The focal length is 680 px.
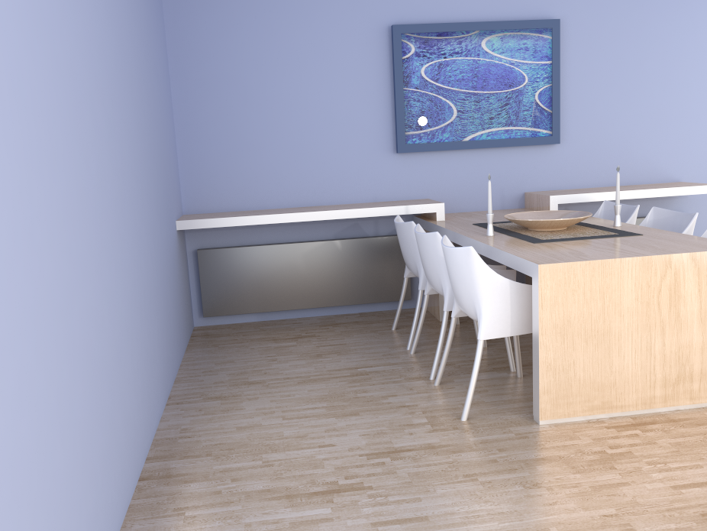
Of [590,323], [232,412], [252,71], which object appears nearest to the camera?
[590,323]

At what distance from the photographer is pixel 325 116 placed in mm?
4944

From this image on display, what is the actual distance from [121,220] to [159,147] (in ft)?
4.39

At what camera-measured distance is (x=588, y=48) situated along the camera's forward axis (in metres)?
5.14

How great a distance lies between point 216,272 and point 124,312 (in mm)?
2293

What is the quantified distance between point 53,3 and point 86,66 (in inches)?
14.3

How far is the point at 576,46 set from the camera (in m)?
5.12

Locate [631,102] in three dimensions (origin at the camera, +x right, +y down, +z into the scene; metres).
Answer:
(2.14, -1.25, 5.25)

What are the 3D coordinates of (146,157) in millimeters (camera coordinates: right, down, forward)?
(-1066, -557, 3476)

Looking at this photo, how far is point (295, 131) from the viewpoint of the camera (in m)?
4.93

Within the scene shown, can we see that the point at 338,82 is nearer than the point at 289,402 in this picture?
No

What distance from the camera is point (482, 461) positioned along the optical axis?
2.67m

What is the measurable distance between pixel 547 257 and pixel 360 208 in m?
1.86

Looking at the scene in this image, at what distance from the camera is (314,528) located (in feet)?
7.42

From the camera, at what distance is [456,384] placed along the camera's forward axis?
3.54 meters

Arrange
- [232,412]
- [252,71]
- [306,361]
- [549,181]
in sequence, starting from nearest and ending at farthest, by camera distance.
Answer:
[232,412] → [306,361] → [252,71] → [549,181]

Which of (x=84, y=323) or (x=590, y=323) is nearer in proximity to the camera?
(x=84, y=323)

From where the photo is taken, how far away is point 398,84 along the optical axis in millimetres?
4908

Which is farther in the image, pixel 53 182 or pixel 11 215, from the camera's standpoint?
pixel 53 182

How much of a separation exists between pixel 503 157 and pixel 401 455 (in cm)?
305

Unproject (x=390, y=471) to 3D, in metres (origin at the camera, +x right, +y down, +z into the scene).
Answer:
(0.14, 0.80, 2.63)

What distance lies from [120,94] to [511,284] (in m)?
1.90

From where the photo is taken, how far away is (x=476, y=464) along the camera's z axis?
2.65 m
